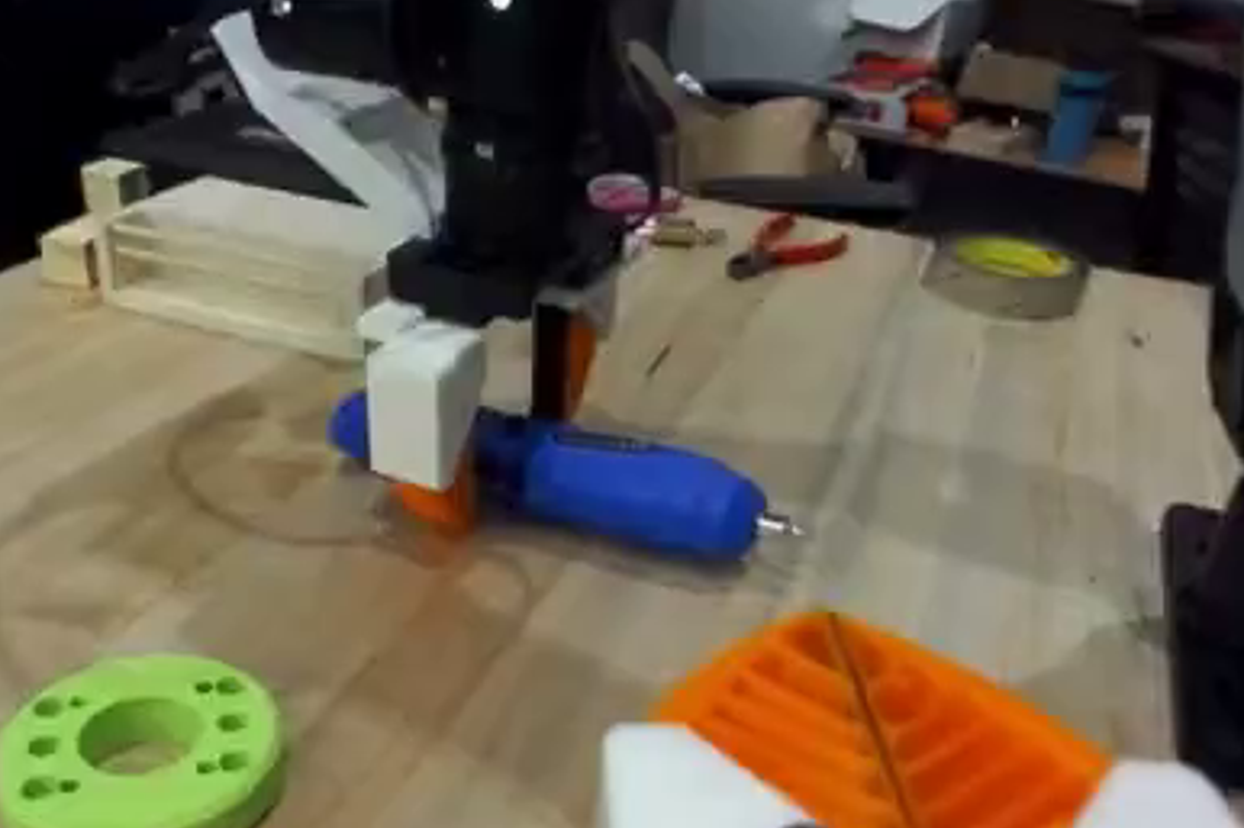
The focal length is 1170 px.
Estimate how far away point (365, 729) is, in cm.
41.4
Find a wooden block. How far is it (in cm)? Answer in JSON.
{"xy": [117, 178], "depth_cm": 75.8}
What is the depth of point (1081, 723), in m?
0.438
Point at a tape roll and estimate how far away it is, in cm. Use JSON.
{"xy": [1003, 275], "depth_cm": 78.9}
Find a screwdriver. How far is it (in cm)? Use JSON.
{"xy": [639, 494], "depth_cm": 49.6}
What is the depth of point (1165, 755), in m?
0.428
